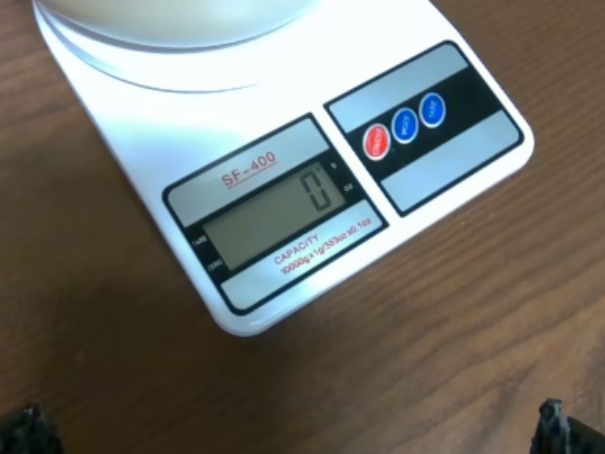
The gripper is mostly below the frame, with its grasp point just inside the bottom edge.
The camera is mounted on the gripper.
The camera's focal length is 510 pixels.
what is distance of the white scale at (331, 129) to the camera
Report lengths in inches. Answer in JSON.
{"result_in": 7.9}
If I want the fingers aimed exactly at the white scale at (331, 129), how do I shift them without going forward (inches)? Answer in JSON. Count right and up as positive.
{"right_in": 0.5, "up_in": 1.2}
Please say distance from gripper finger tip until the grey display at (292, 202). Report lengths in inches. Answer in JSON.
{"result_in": 4.4}
